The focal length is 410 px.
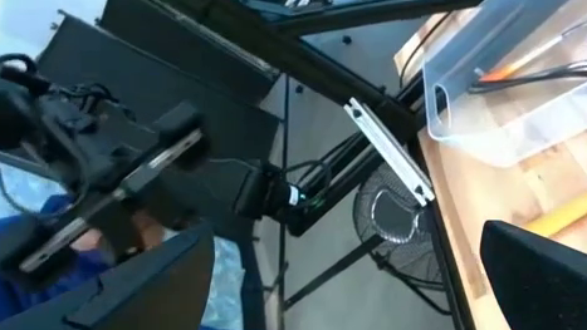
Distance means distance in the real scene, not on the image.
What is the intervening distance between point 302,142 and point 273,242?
2.445 ft

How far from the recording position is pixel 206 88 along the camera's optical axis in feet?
10.812

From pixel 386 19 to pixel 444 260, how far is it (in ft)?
0.837

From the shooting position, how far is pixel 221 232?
110.38 inches

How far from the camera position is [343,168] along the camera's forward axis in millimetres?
643

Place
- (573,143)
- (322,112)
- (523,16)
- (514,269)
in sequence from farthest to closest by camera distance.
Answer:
(322,112) > (523,16) > (573,143) > (514,269)

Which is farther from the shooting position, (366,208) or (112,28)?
(112,28)

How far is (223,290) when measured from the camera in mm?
2326

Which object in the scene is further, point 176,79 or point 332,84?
point 176,79

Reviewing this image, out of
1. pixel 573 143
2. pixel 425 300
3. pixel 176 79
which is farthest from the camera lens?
pixel 176 79

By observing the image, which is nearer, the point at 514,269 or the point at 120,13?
the point at 514,269

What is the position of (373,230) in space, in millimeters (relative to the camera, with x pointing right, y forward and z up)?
(235, 1175, -190)

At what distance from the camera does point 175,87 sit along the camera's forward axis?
3140 millimetres

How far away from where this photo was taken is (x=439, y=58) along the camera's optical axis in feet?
1.385

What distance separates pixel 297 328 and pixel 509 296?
214.9 cm

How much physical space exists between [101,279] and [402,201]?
3.574 ft

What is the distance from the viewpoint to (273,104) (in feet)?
12.249

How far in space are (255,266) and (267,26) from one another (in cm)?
240.7

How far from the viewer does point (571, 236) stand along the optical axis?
1.003 feet

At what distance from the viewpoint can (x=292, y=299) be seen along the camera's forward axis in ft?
7.355

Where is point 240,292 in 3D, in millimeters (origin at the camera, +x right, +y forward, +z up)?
(-304, 2385, -745)

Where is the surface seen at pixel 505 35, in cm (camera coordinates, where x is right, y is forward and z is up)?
(22.2, 41.6, 13.5)

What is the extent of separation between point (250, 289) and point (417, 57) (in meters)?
2.124
